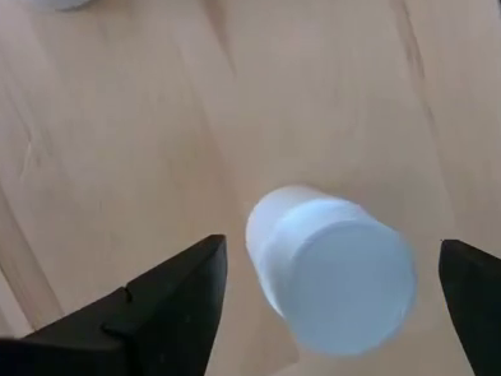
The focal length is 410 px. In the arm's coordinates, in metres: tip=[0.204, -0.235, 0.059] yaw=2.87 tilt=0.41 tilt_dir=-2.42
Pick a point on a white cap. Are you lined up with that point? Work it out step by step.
White cap: at (332, 259)
Where the gripper would land: (340, 260)
Error right in the image ≈ -0.003 m
Error up in the image ≈ 0.001 m
Image right, in the arm's axes = (cos(yaw), sin(yaw)) = (cos(2.87), sin(2.87)) = (-0.963, 0.268)
Image up, in the arm's axes = (-sin(yaw), cos(yaw)) = (-0.268, -0.963)
Move = error right · image right + error up · image up = -0.003 · (-0.963, 0.268) + 0.001 · (-0.268, -0.963) = (0.003, -0.002) m
Target = tip + move = (0.204, -0.235) + (0.003, -0.002) = (0.207, -0.237) m
Length of the move = √(0.003² + (-0.002)²) = 0.004 m
Lined up (within 0.02 m)? 0.004 < 0.02, so yes
